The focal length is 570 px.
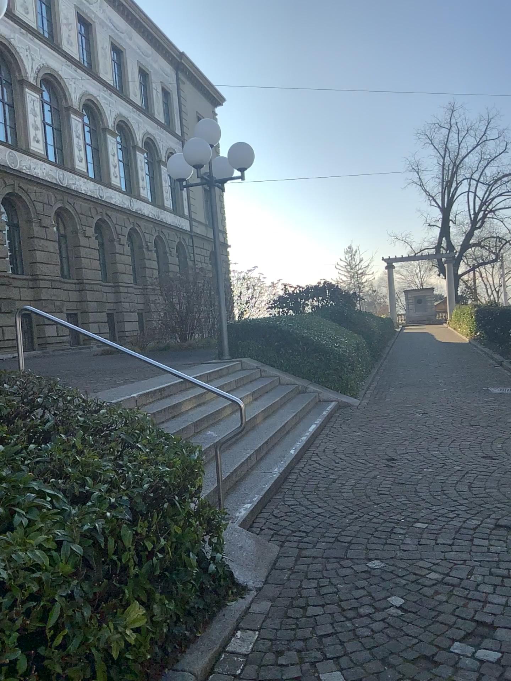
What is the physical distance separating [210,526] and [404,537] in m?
1.47

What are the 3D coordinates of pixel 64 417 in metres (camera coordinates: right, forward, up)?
(-1.01, 3.00, -0.45)

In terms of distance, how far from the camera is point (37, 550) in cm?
201

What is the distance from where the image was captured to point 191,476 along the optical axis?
3131 mm

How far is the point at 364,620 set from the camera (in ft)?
9.45

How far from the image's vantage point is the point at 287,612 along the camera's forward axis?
3.02 metres

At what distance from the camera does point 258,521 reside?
429cm

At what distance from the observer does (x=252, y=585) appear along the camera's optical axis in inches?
131

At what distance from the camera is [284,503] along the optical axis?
183 inches

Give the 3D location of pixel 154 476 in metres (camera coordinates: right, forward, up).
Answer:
(-0.49, 2.78, -0.70)

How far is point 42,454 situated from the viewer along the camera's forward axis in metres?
2.54

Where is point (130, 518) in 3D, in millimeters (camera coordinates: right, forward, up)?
(-562, 2564, -843)

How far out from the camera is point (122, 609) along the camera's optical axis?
7.54 ft

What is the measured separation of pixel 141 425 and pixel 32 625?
1.55 meters

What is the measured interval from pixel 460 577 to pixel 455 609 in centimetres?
36
